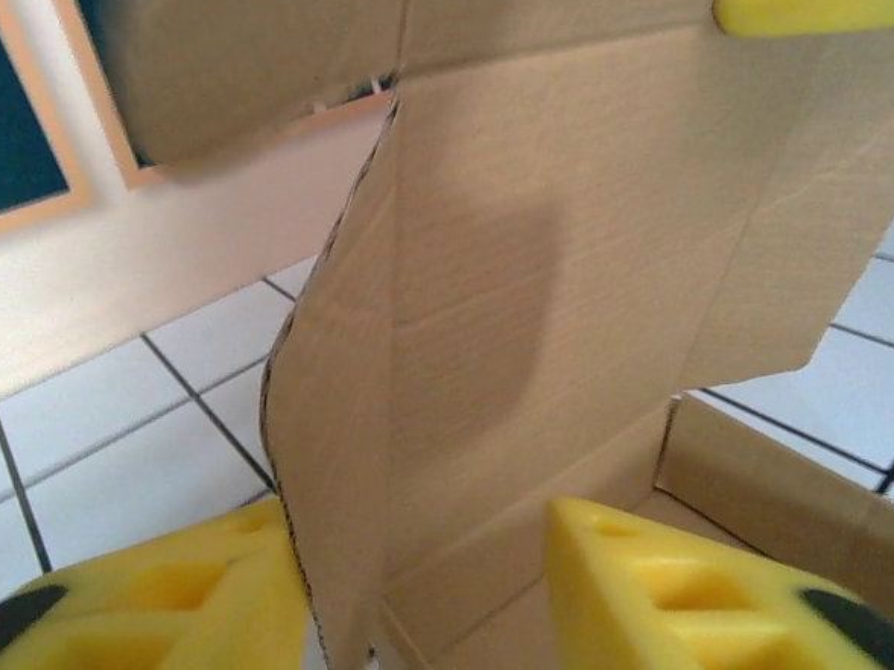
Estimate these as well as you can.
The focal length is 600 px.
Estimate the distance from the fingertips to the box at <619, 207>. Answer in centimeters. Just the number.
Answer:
9
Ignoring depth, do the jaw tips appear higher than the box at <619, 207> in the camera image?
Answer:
no
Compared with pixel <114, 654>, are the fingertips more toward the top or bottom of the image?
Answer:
top
